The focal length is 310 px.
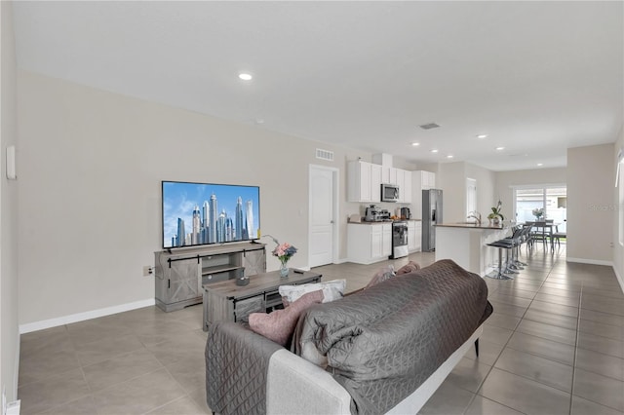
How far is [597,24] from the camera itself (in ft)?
7.39

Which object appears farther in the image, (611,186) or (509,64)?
(611,186)

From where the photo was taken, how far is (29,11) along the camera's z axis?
2.14 meters

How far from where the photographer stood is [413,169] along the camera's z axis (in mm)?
9102

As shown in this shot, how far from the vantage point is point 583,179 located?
673cm

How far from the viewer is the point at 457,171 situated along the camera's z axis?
8.89 metres

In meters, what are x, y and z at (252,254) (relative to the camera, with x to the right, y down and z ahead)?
(-0.88, 0.70, 4.51)

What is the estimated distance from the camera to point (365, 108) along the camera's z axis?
4145mm

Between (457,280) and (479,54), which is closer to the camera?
(457,280)

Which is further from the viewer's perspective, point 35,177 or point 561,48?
point 35,177

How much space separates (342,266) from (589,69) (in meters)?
4.74

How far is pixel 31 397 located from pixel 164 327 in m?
1.22

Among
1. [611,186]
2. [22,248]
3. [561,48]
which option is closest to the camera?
[561,48]

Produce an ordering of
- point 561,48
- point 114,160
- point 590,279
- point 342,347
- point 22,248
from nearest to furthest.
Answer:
point 342,347 → point 561,48 → point 22,248 → point 114,160 → point 590,279

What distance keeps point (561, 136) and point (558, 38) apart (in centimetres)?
438

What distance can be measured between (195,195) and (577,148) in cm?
803

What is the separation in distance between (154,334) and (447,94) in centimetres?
415

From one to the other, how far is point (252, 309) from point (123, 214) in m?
2.02

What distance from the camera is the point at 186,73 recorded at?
10.2ft

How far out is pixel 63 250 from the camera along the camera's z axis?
328 cm

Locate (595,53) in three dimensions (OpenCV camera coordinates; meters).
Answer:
(2.46, -1.34, 2.66)

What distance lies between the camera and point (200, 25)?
230 cm

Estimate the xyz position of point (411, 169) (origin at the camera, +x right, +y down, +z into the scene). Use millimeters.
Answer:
(2944, -1106, 9016)
